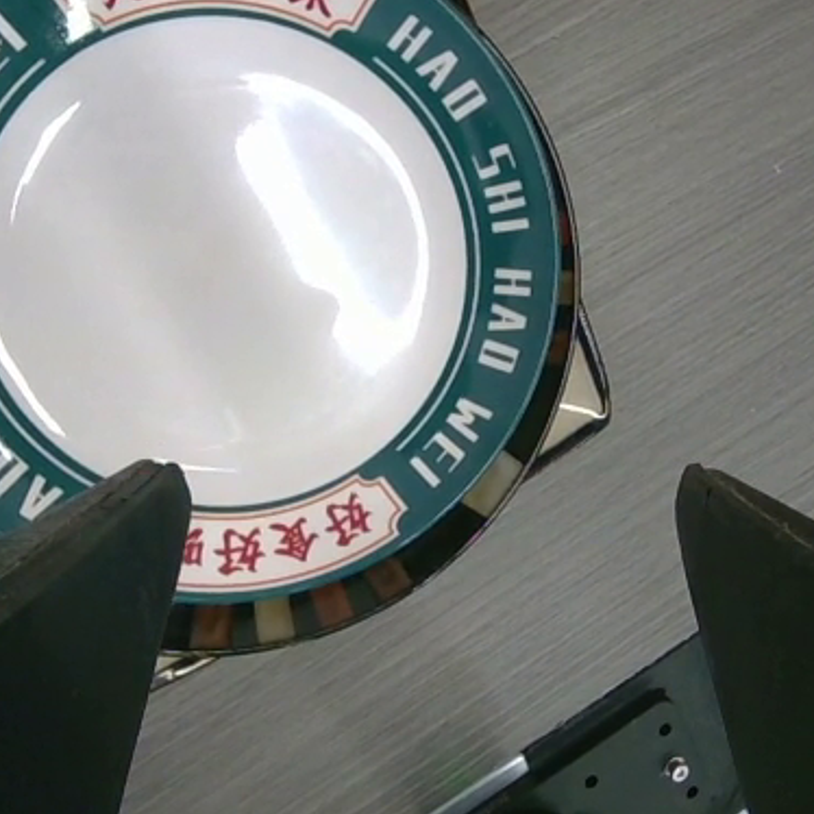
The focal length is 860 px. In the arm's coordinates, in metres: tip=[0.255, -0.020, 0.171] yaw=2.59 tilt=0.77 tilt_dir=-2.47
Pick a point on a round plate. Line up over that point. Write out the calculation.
Round plate: at (201, 194)
Spot straight below the gripper: (301, 365)
Gap right in the picture ≈ -0.029 m
Gap up in the picture ≈ 0.054 m
Picture right, in the arm's axes = (cos(yaw), sin(yaw)) = (cos(2.59), sin(2.59)) = (-0.852, 0.524)
Picture up, in the arm's axes = (-sin(yaw), cos(yaw)) = (-0.524, -0.852)
Move = gap right × picture right + gap up × picture up = -0.029 × (-0.852, 0.524) + 0.054 × (-0.524, -0.852) = (-0.004, -0.061) m
Target = tip + move = (0.255, -0.020) + (-0.004, -0.061) = (0.251, -0.081) m
Distance to move = √((-0.004)² + (-0.061)²) = 0.061 m
Lined up to begin with (within 0.02 m)? 0.061 ≥ 0.02, so no
